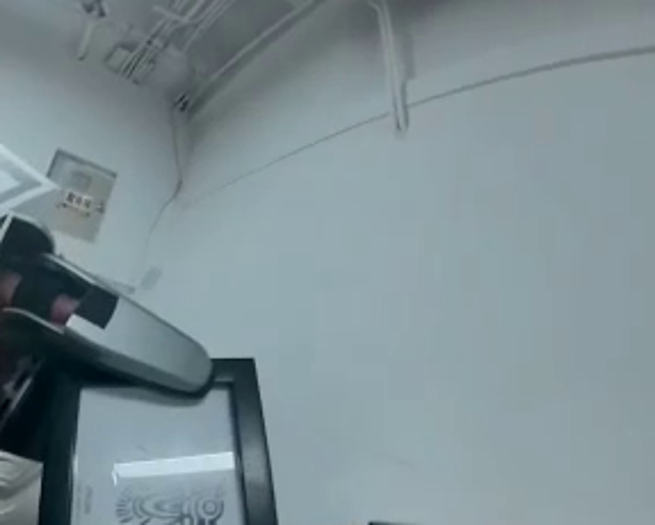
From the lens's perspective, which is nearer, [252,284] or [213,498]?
[213,498]

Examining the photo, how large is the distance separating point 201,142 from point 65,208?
1054 millimetres

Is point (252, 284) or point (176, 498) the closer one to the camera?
point (176, 498)

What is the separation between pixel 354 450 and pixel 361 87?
135.6cm

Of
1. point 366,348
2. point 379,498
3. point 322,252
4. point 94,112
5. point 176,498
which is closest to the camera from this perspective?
point 176,498

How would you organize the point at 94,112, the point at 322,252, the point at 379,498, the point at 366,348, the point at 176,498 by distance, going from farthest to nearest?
the point at 94,112 → the point at 322,252 → the point at 366,348 → the point at 379,498 → the point at 176,498

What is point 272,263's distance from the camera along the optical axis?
1.419 meters

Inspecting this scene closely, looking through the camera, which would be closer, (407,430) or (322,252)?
(407,430)

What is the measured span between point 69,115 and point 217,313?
1.740 metres

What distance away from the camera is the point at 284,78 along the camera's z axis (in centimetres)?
194.5

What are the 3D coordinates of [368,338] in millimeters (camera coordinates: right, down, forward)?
(123, 213, 1032)

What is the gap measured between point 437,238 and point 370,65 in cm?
89.0

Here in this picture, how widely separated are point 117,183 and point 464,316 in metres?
2.160

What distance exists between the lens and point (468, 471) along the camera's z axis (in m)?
0.721

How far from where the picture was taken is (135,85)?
2.269 m

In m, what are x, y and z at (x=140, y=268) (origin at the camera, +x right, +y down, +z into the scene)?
(-1.211, -0.009, 2.086)

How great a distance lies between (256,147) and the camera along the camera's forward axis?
1.853 m

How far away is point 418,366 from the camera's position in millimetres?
912

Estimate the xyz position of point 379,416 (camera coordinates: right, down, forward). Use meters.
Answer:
(0.159, 0.391, 0.901)

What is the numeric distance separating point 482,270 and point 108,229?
81.30 inches

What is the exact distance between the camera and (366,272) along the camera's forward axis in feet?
3.740

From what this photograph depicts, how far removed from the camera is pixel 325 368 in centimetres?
106.7

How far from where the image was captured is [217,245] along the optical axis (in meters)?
1.725
